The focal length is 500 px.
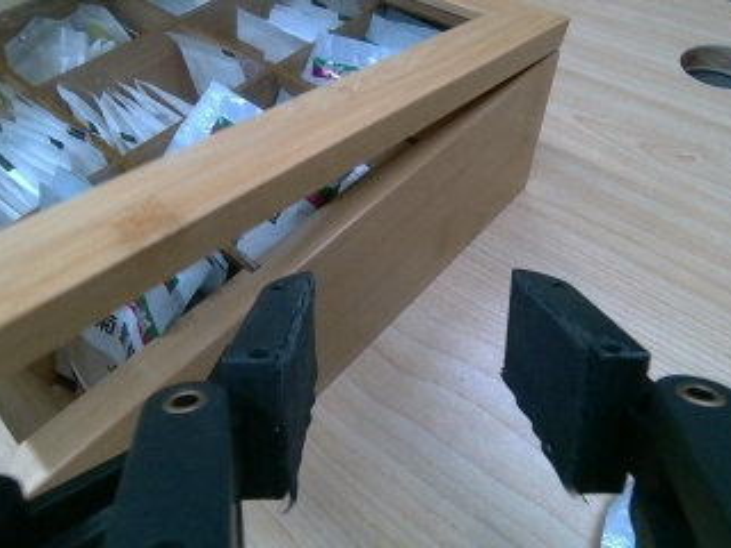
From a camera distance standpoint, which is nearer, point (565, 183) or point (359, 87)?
point (359, 87)

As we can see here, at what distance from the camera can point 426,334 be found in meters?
0.21

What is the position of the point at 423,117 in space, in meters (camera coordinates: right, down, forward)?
(0.018, -0.048, 0.152)

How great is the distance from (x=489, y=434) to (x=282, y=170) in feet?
0.40

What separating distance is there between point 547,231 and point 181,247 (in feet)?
0.58

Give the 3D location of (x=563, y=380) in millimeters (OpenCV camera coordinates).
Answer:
(31, 17, 78)

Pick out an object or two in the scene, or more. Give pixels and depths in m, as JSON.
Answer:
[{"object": "lid", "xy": [172, 195], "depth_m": 0.118}]

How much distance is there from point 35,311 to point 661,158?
0.926ft

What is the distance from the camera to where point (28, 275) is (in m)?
0.10

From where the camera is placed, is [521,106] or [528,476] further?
[521,106]

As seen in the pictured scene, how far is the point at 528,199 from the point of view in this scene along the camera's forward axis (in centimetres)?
24.7

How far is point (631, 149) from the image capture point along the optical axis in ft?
0.87

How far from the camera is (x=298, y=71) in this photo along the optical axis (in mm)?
203

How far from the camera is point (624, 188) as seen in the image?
248 millimetres

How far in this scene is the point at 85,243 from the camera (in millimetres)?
108

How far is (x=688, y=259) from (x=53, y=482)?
9.70 inches

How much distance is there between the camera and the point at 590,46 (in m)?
0.33

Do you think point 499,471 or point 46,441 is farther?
point 499,471
